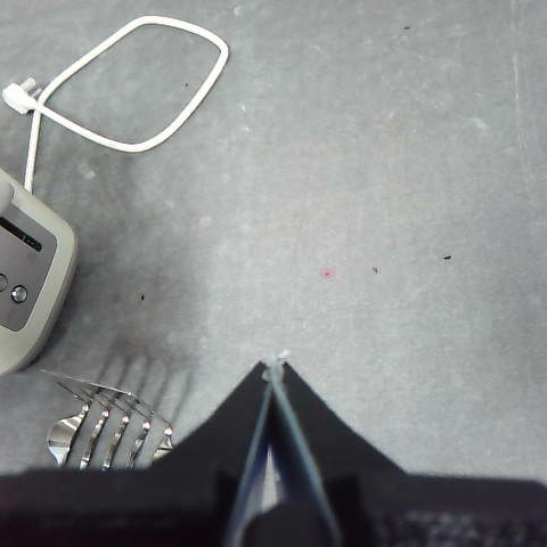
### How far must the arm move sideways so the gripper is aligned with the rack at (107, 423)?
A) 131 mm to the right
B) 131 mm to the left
B

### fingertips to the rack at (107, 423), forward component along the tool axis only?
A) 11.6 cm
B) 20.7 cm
B

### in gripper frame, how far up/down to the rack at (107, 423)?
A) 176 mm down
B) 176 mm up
A

